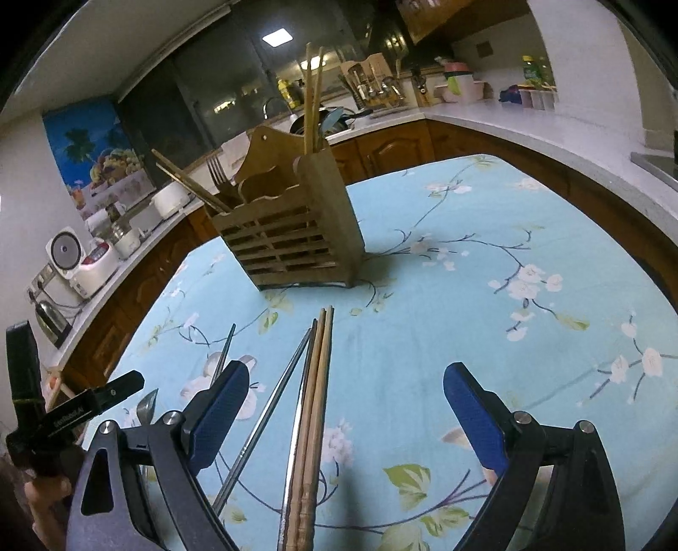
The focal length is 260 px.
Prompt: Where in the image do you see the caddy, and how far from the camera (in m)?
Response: column 293, row 221, 0.222 meters

